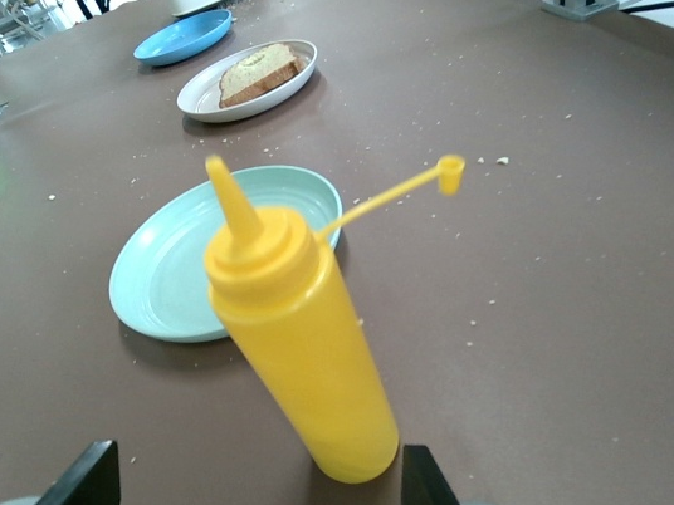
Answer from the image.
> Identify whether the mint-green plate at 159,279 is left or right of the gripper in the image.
The side of the gripper that the mint-green plate at 159,279 is on is the left.
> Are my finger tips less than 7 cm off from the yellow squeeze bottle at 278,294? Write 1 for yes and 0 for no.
1
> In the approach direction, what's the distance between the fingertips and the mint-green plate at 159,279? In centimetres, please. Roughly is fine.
Along the tool axis, the mint-green plate at 159,279 sits beyond the tool tip by 26 cm.
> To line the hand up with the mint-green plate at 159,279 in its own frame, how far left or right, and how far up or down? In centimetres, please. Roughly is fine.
To center the mint-green plate at 159,279 on the tool axis, the gripper moves 10 cm to the left and 3 cm up.
